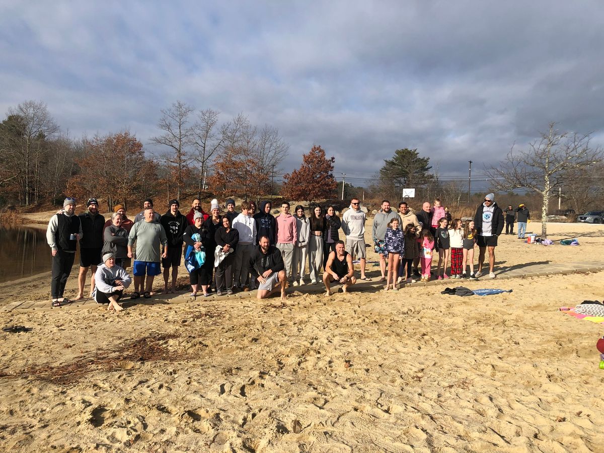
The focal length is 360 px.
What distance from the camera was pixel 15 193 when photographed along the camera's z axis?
37.6 meters

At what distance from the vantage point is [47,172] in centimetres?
3997

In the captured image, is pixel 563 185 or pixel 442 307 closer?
pixel 442 307

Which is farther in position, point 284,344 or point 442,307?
point 442,307

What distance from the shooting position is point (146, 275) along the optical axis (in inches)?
280

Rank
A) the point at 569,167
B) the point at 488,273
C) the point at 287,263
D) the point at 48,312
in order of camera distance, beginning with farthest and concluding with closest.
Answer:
the point at 569,167
the point at 488,273
the point at 287,263
the point at 48,312

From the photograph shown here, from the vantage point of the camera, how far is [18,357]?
431 cm

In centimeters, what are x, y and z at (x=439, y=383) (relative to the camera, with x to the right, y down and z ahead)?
(144, 164, 373)

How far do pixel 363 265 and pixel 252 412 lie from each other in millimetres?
5643

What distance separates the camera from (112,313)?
5.96 meters

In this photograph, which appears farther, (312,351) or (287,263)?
(287,263)

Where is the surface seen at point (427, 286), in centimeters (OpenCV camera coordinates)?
(282, 135, 800)

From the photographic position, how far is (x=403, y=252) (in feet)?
25.1

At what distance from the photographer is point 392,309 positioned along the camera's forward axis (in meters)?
6.29

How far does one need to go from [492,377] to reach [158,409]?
3399mm

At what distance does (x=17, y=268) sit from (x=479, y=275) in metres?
15.3

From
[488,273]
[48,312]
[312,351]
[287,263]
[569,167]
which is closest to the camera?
[312,351]

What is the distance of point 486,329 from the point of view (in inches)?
209

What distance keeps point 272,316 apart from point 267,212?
2575 millimetres

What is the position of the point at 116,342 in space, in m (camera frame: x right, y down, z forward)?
(-2.49, 1.55, 4.77)

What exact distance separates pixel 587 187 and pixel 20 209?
5478 centimetres

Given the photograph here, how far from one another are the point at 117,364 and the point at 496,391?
409 centimetres

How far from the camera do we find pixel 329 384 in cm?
369
